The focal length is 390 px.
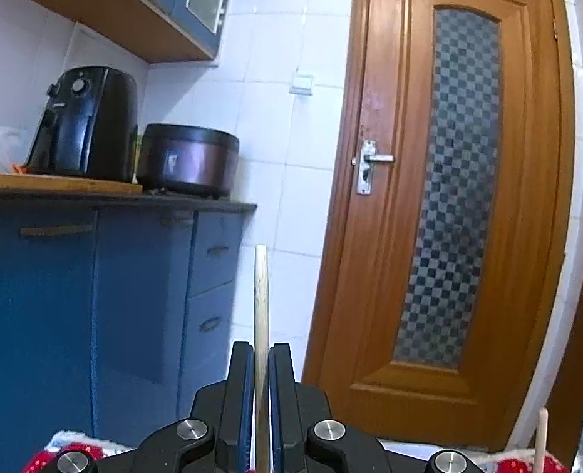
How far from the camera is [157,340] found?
855mm

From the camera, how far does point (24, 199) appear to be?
41.7 cm

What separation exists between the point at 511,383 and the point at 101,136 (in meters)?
1.496

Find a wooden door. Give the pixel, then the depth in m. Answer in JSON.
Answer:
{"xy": [454, 200], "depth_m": 1.205}

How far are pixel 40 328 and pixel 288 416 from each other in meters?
0.551

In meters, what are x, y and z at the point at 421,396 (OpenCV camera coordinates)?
(0.469, 0.562, 1.239)

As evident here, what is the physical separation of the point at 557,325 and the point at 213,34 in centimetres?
162.5

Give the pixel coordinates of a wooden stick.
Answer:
(537,457)

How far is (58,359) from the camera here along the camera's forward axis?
1.702 feet

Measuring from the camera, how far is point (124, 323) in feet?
2.332

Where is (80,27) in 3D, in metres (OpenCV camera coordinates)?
(-0.656, -0.681, 0.969)

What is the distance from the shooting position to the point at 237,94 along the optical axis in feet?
4.392

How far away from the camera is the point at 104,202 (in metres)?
0.587

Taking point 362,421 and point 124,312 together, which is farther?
point 362,421

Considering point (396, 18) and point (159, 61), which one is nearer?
point (396, 18)

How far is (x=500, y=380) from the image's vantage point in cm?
118.5

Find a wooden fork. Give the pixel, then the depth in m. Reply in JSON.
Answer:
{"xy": [260, 325], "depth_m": 0.127}

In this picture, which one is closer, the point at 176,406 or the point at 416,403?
the point at 176,406

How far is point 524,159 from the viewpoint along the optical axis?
44.94 inches

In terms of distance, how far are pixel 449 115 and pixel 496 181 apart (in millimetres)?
272

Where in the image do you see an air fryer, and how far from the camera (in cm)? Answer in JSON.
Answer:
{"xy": [85, 119], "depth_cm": 73.8}
